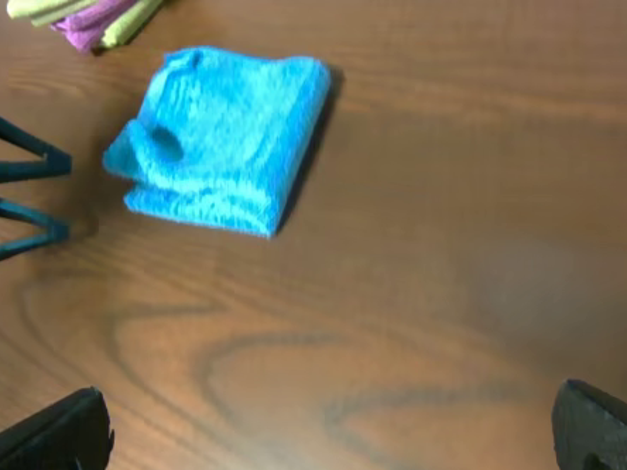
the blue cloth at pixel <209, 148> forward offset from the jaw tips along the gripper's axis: 29.2 cm
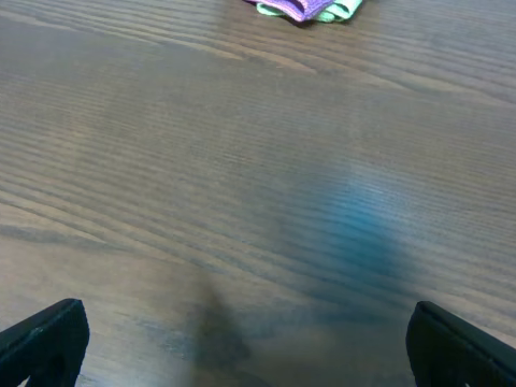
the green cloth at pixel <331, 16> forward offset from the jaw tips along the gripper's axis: 27.3 cm
